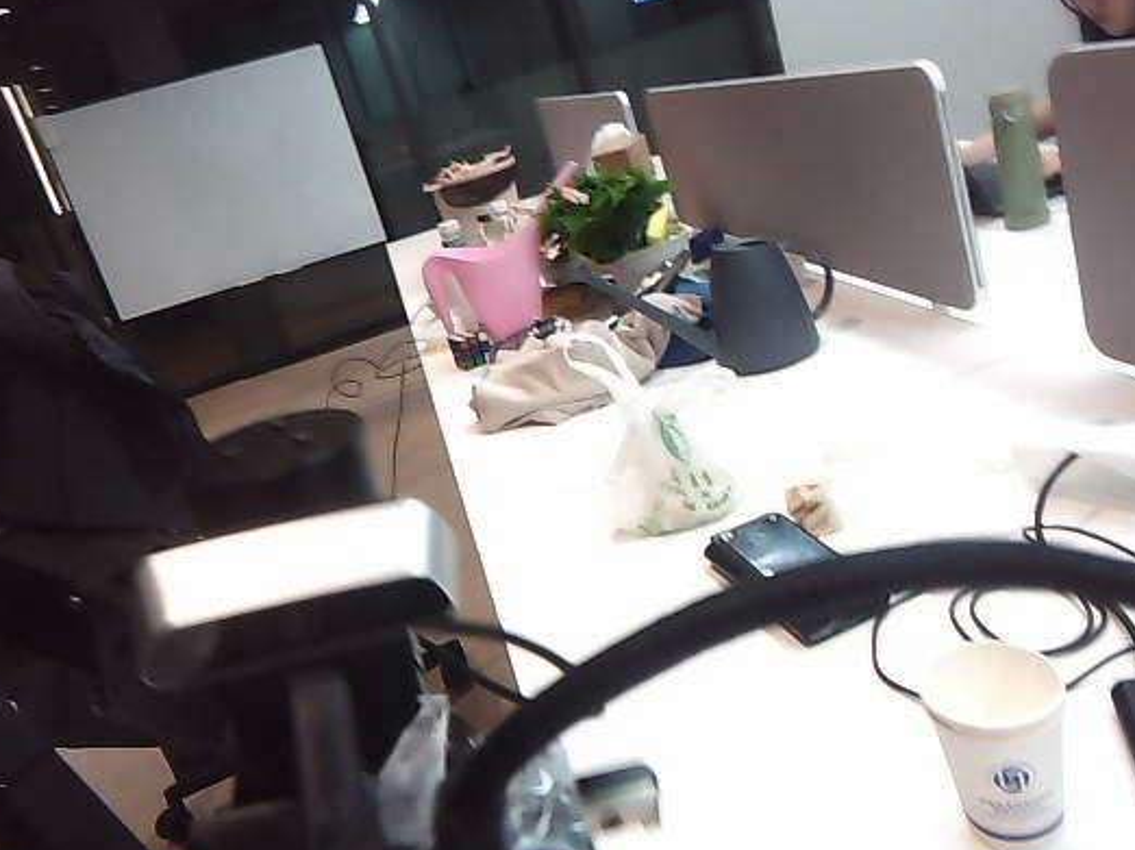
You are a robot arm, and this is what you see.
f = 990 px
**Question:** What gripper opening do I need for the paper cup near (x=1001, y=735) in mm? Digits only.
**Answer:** 68

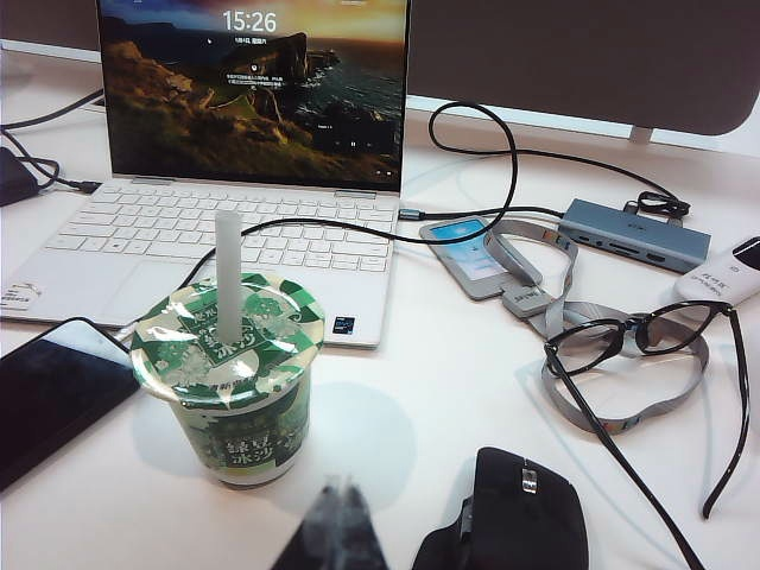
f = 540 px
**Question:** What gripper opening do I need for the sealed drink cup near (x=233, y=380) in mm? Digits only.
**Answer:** 84

